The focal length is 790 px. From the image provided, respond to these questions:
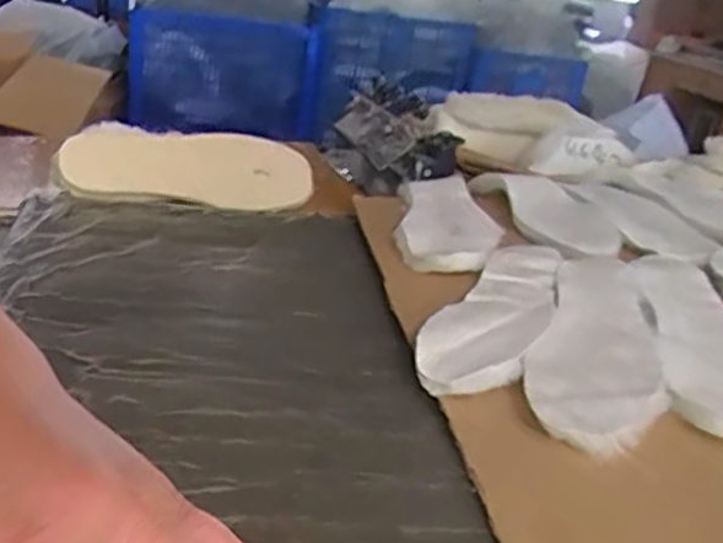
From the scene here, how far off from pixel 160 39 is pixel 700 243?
2125 millimetres

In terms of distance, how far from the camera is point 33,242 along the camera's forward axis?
0.741m

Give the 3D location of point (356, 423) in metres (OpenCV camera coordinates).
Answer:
(-0.003, 0.106, 0.554)

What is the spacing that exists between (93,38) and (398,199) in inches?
82.41

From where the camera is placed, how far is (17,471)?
0.804ft

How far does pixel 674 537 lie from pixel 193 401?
12.51 inches

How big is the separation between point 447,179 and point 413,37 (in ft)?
6.471

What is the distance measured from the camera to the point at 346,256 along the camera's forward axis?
811 millimetres

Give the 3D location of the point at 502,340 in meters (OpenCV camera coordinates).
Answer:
(0.110, 0.054, 0.620)

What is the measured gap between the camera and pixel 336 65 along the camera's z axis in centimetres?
276.0

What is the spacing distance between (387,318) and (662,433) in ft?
0.802

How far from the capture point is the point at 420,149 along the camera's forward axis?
3.260 ft

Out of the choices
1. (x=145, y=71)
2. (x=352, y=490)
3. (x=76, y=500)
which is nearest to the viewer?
(x=76, y=500)

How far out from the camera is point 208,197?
891 millimetres

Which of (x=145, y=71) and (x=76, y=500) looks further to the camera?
(x=145, y=71)

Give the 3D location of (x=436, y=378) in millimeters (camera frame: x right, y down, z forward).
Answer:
(55, 79, 581)

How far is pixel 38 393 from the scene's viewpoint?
291mm

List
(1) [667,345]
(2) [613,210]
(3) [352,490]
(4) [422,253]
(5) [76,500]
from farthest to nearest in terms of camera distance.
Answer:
(2) [613,210] > (4) [422,253] > (1) [667,345] > (3) [352,490] > (5) [76,500]

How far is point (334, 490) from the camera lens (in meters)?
0.481

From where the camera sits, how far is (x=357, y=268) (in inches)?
31.02

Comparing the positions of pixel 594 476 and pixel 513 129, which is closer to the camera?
pixel 594 476

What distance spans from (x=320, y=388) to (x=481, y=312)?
16.3cm

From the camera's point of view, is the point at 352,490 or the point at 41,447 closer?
the point at 41,447
